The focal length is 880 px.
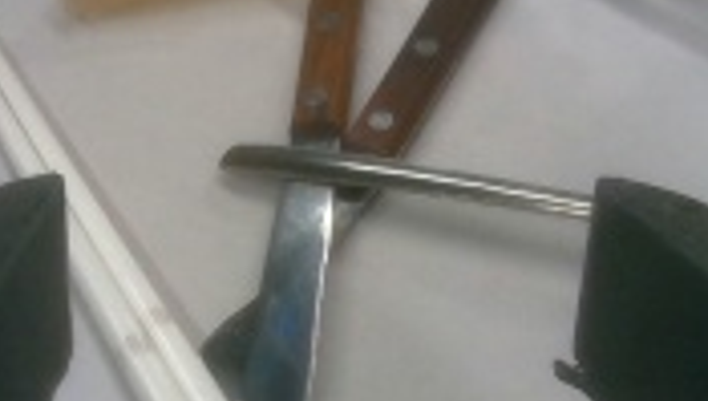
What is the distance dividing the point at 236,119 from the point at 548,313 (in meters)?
0.09

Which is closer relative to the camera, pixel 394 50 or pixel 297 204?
pixel 297 204

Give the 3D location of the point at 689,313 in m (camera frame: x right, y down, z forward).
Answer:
(0.030, 0.010, 0.085)

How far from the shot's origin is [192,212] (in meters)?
0.22

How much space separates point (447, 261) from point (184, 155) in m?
0.07

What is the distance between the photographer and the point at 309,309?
0.19m

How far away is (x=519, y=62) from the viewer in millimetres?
236

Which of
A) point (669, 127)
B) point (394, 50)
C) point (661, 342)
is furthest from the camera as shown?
point (394, 50)

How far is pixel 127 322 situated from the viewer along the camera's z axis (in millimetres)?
188

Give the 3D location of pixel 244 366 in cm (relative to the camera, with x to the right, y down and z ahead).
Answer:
(-2.4, 3.5, 18.6)

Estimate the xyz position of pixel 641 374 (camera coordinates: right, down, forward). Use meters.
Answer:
(0.029, 0.017, 0.093)

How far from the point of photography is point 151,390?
176mm

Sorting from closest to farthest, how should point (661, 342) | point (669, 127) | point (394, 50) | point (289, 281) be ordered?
point (661, 342), point (289, 281), point (669, 127), point (394, 50)

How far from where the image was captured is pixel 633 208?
0.09 m

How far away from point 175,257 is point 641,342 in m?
0.14

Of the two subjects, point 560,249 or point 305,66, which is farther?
point 305,66

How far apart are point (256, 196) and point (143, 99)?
5.0cm

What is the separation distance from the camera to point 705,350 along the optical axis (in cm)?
8.3

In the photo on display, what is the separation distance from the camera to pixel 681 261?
0.280 ft

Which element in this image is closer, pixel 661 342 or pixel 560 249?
pixel 661 342

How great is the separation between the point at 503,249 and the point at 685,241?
0.12m

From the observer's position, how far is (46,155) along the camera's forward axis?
0.23 metres

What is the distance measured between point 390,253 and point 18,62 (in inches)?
5.15
